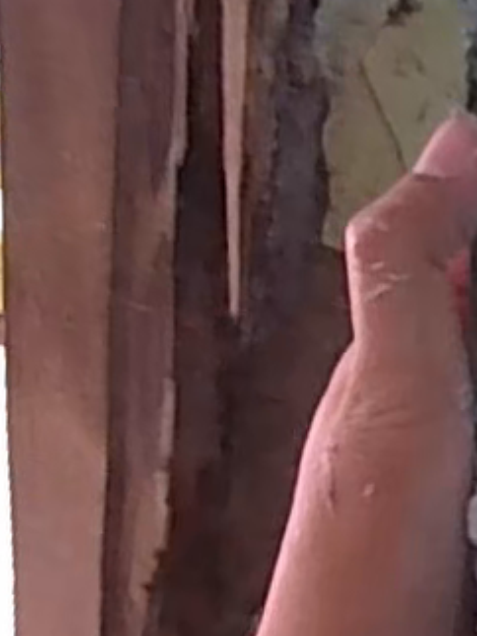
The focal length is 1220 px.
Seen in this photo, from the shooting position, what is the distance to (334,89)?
436mm

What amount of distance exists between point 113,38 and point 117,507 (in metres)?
0.195

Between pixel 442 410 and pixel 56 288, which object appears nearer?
pixel 442 410

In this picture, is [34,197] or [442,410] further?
[34,197]

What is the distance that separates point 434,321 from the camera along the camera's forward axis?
242 millimetres

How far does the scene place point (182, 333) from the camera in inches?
18.36

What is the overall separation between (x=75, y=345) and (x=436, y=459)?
0.873 ft

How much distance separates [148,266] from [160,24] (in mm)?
86

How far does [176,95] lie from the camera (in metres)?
0.422

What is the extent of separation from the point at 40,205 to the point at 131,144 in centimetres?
4.8

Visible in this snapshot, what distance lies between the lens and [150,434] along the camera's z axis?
0.489m

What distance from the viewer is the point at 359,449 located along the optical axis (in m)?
0.247

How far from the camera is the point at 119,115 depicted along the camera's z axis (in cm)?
43.4

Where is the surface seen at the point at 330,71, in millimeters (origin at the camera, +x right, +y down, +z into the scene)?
(32, -83, 434)

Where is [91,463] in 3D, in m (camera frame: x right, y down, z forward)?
(-0.062, 0.061, 0.513)

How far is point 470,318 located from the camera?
0.813 feet

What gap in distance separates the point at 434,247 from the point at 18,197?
260mm

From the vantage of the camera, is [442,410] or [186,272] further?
[186,272]

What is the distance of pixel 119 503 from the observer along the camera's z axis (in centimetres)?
51.6

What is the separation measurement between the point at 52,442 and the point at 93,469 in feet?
0.071

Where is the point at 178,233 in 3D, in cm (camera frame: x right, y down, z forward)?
(-2.1, -3.0, 44.6)
